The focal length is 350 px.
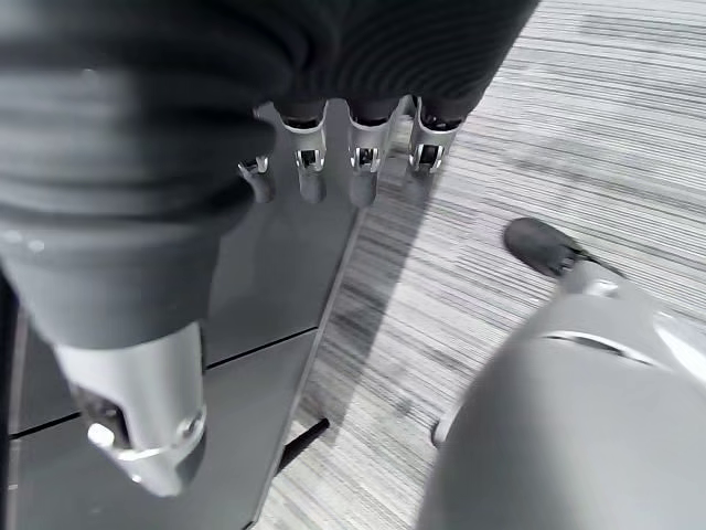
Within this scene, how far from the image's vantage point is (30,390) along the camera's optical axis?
0.733 ft

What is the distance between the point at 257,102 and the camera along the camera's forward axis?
6.2cm

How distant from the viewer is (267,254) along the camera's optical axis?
1.141ft

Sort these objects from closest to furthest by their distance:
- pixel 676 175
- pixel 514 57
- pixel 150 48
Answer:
pixel 150 48 → pixel 676 175 → pixel 514 57

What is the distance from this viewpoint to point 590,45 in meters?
0.524

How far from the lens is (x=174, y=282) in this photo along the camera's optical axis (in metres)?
0.062

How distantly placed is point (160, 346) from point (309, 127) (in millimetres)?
105

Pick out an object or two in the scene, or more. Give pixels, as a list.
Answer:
- striped grey floor [528,142]

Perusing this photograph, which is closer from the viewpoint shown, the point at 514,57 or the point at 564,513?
the point at 564,513

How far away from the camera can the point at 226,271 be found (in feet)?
1.022

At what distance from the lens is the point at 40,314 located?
2.28 inches

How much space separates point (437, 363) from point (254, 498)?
397mm

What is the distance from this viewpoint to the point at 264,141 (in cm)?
6.8

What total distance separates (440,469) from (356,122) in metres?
0.144

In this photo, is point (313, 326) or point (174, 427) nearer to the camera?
point (174, 427)

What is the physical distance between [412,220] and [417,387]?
1.086 ft

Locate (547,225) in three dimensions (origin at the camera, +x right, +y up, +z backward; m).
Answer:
(0.338, 0.090, -0.560)

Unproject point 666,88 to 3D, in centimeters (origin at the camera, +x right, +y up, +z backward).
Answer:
(46.4, 27.1, -48.3)
